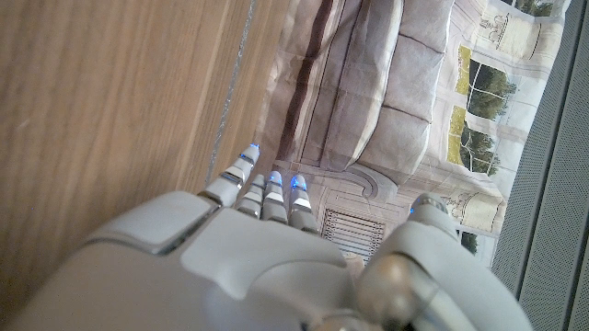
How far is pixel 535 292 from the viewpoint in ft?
3.525

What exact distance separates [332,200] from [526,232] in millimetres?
1305

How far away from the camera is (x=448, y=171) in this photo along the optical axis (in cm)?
56.0

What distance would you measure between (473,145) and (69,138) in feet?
2.841

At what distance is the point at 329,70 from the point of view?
554 mm

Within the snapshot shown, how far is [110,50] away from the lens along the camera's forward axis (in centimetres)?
11.8

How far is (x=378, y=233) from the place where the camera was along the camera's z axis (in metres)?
0.614

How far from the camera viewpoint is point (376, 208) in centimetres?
61.7

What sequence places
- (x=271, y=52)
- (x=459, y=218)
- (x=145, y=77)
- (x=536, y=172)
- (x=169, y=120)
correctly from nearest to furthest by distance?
1. (x=145, y=77)
2. (x=169, y=120)
3. (x=271, y=52)
4. (x=459, y=218)
5. (x=536, y=172)

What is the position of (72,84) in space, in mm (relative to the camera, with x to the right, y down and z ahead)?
(-114, -41, 104)

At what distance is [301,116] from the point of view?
0.549 metres

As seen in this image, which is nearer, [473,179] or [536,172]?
[473,179]

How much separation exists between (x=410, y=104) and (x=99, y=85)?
60.8 centimetres

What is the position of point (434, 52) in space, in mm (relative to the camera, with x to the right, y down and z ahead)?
(374, -304, 563)

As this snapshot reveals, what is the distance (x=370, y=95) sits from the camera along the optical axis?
1.750ft

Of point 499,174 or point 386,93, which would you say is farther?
point 499,174

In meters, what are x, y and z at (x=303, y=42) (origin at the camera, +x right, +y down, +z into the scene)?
(0.015, -0.339, 0.579)

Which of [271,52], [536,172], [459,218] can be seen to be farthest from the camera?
[536,172]

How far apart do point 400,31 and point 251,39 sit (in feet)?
1.386

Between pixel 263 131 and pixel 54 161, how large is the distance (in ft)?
1.564

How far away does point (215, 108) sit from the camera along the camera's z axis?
282 mm

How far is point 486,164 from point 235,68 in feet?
2.561

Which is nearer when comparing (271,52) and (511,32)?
(271,52)
